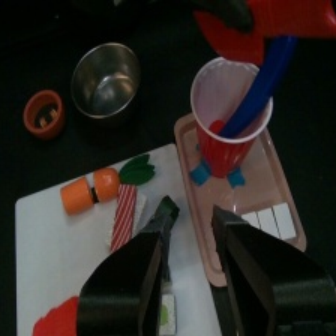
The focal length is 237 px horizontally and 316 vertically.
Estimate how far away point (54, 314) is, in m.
0.310
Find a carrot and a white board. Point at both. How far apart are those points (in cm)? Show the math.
Carrot: at (107, 188), depth ~ 33.8 cm
White board: at (77, 278), depth ~ 32.7 cm
Difference in the image plane ~ 10.2 cm
Depth difference = 33.8 - 32.7 = 1.1 cm
Straight-line distance = sqrt(difference in the image plane**2 + depth difference**2) = sqrt(10.2**2 + 1.1**2) = 10.3 cm
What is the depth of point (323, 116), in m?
0.391
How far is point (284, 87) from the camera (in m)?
0.413
